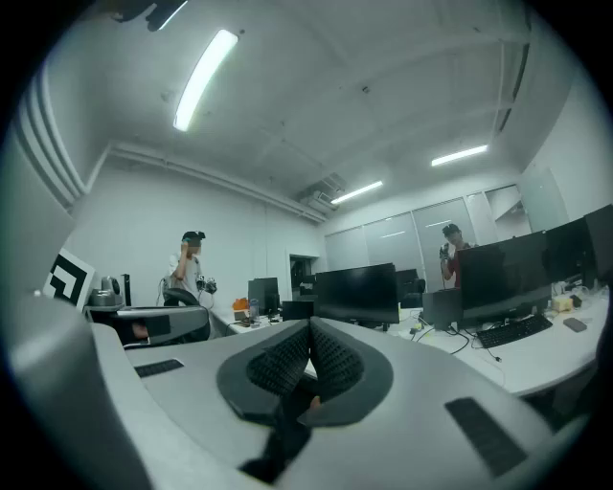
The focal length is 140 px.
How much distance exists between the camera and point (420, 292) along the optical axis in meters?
1.655

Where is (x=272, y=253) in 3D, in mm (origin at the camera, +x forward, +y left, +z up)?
(3509, 895, -185)

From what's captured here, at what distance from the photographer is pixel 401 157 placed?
3070 mm

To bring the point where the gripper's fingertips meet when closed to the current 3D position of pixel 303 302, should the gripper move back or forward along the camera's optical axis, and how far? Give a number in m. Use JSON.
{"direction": "forward", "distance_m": 1.207}

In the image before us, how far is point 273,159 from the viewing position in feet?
9.756

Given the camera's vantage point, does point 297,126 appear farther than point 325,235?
No

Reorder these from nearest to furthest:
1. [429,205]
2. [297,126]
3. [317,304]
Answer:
[317,304], [297,126], [429,205]

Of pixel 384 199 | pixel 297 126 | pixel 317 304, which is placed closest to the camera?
pixel 317 304

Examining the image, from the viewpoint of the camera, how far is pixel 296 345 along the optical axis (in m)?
0.086

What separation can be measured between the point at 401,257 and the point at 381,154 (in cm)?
257.4

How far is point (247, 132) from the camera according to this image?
2.195 meters

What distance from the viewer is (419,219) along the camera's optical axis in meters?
3.014

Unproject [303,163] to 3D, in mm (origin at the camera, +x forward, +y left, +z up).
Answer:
(3186, 138, 1962)

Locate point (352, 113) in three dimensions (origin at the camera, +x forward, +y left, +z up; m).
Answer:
(2.031, -0.793, 2.391)

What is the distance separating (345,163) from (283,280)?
131.30 inches

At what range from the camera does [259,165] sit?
3054 millimetres

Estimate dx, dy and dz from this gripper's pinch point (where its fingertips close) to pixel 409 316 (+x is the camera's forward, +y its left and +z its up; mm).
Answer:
(980, -914, -586)

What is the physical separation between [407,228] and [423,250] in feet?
2.182

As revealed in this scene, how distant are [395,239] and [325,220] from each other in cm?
230.2

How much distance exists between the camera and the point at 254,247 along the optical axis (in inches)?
124.98

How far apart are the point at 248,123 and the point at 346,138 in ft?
6.343

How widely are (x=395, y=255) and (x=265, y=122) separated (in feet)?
13.060

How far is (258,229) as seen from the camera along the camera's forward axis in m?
3.361

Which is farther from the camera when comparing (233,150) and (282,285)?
(282,285)

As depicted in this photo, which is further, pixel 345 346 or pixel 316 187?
pixel 316 187

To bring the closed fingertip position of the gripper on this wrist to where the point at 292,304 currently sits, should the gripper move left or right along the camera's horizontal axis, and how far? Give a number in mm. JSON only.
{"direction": "left", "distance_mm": 151}

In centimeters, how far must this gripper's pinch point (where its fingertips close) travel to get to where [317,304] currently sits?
127.4
